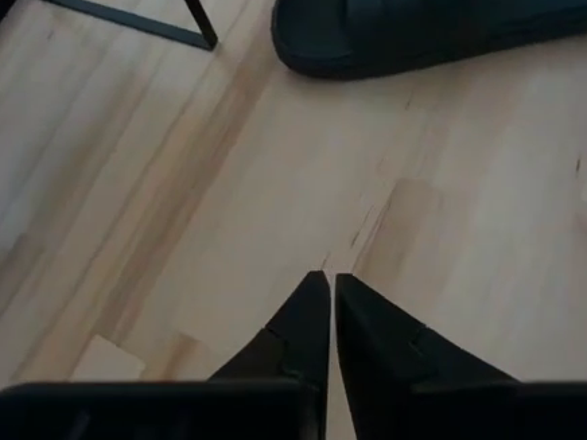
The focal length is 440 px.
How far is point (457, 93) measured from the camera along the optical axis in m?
0.274

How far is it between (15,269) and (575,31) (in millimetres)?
398

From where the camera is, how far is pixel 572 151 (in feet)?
0.811

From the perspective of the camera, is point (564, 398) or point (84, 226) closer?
point (564, 398)

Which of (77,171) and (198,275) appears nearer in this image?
(198,275)

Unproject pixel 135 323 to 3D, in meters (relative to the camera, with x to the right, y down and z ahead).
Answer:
(-0.098, 0.064, 0.268)

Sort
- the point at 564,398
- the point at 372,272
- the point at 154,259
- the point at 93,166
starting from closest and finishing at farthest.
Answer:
the point at 564,398, the point at 372,272, the point at 154,259, the point at 93,166

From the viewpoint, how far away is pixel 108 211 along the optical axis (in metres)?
0.300

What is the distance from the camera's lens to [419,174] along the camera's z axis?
26.2 centimetres

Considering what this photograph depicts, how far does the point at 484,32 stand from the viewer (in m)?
0.262

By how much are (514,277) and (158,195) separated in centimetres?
22.5

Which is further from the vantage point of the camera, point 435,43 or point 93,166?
point 93,166

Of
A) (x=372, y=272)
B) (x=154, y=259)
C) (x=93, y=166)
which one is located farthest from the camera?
(x=93, y=166)

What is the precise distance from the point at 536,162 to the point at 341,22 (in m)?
0.147

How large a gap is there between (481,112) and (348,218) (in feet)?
0.345

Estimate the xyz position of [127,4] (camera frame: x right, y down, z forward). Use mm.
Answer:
(-142, -183, 367)

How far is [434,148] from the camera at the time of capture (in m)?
0.265

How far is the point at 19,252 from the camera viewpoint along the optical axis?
30.5 cm

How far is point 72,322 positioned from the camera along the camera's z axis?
0.910 ft

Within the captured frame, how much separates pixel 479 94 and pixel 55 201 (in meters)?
0.298

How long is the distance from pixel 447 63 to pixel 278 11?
0.117 metres

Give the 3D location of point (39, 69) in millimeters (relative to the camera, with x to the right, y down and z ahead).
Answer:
(-215, -127, 363)

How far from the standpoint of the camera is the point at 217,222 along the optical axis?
0.279 m
